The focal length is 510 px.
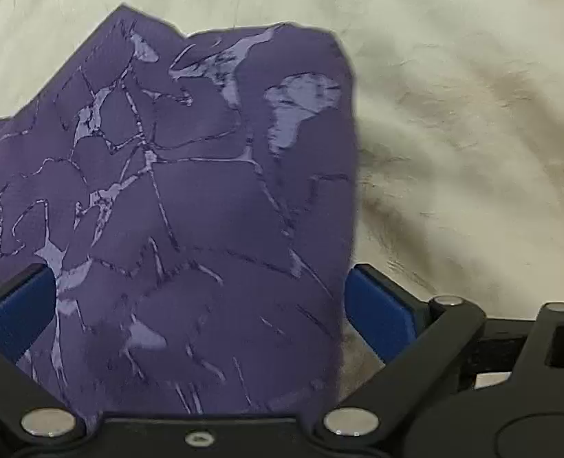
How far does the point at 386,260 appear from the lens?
244 millimetres

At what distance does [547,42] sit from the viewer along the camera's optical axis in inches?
8.23

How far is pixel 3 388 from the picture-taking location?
0.063m

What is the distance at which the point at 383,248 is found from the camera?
0.246 m

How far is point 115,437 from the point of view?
57 millimetres

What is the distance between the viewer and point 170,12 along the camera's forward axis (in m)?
0.346

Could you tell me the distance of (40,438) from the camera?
0.054m

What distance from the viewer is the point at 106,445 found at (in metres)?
0.055

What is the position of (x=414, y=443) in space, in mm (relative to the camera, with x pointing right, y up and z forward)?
(17, -27, 59)

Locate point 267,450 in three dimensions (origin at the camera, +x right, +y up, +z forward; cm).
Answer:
(-0.1, -2.7, 5.8)

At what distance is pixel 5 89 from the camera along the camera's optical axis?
0.353 meters

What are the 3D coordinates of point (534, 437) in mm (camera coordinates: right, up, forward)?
(34, -28, 57)
